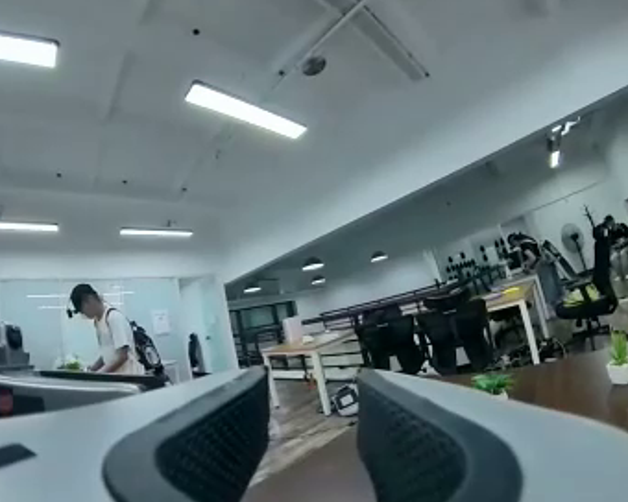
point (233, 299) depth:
598.9cm
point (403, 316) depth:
222.4cm
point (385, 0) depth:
191.9cm
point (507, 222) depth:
443.1cm
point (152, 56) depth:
220.3cm
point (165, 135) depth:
338.6cm
